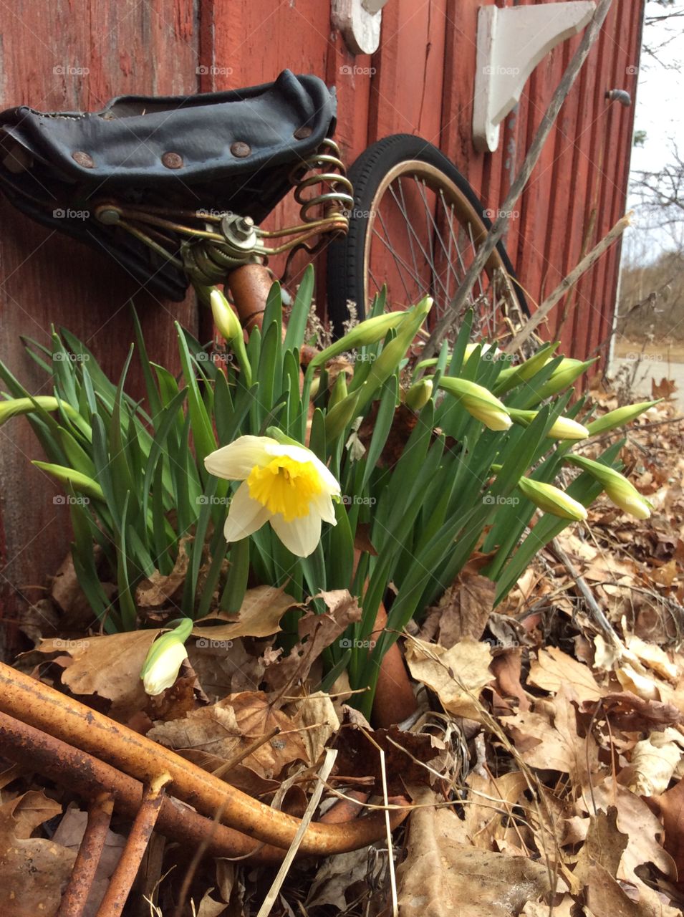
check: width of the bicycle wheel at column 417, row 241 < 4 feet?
Yes.
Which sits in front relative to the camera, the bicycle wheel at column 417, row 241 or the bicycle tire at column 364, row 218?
The bicycle tire.
